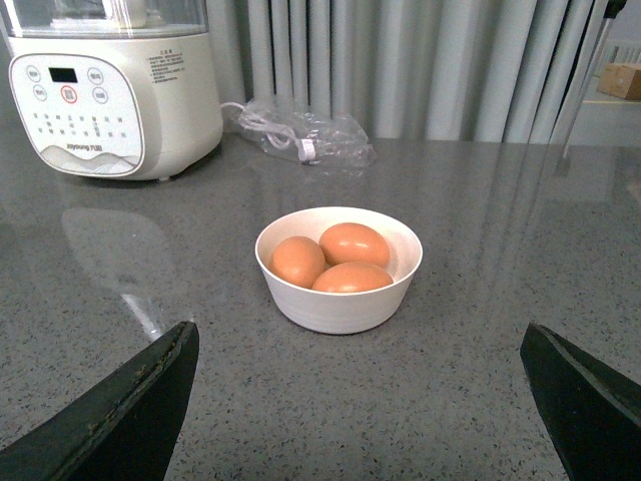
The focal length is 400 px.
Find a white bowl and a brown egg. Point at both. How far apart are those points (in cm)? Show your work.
White bowl: at (331, 313), depth ≈ 25.1 cm
Brown egg: at (348, 276), depth ≈ 25.8 cm
Gap in the image plane ≈ 2.5 cm
Depth gap = 25.8 − 25.1 = 0.7 cm
Straight-line distance = √(gap in the image plane² + depth gap²) = √(2.5² + 0.7²) = 2.6 cm
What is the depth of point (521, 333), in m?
0.276
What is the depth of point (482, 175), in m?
0.534
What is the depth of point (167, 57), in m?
0.434
